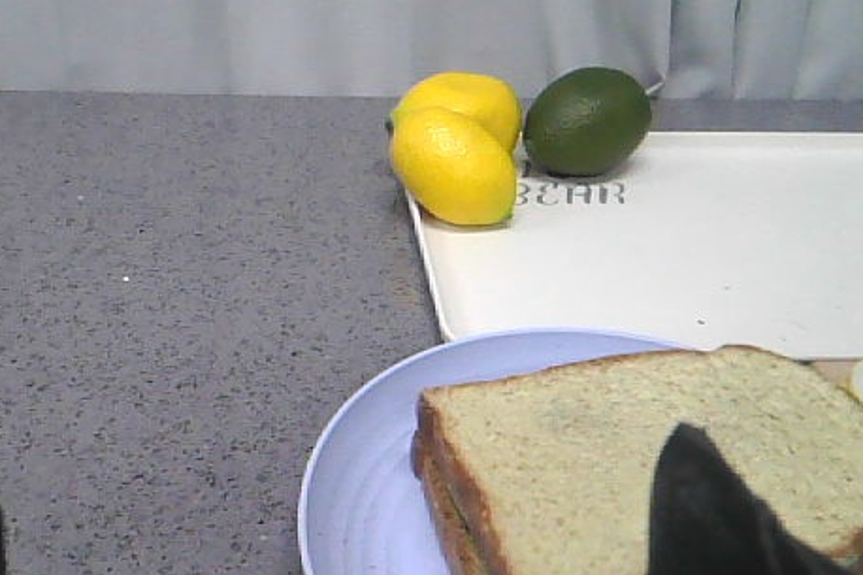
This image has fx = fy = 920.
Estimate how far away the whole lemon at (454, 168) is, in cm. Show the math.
True size ≈ 8.5 cm
Edges: (402, 115), (504, 218)
Size in the image = √((504 − 402)² + (218 − 115)²) = 145 px
Distance = focal length × true size / size in the image = 920 × 8.5 / 145 = 53.9 cm
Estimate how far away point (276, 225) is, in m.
0.540
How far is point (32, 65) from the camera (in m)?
0.685
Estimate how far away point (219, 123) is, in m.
0.666
